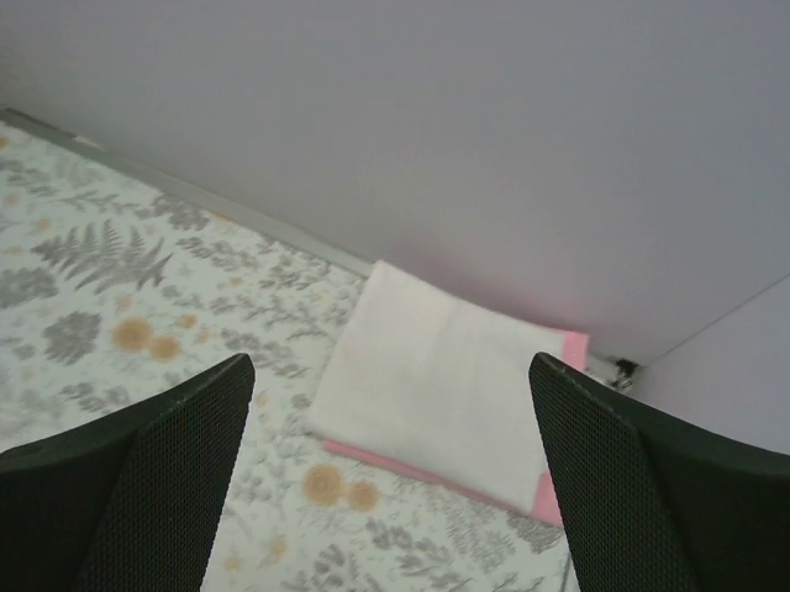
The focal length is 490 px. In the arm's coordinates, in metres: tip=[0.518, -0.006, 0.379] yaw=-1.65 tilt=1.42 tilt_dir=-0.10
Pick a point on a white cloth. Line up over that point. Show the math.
White cloth: pixel (424, 387)
Where the gripper would land: (345, 519)
Offset right in the picture ~ 0.075 m
Offset up in the picture ~ 0.127 m
Picture right, in the arm's axes = (cos(yaw), sin(yaw)) = (cos(-1.65), sin(-1.65)) = (-0.079, -0.997)
Picture up, in the arm's axes = (-sin(yaw), cos(yaw)) = (0.997, -0.079)
Move = offset right * picture right + offset up * picture up = 0.075 * (-0.079, -0.997) + 0.127 * (0.997, -0.079) = (0.121, -0.085) m
New position = tip + move = (0.518, -0.006) + (0.121, -0.085) = (0.639, -0.091) m
Length of the move = sqrt(0.121**2 + (-0.085)**2) = 0.148 m
Lined up before moving (within 0.02 m)? 0.148 >= 0.02, so no
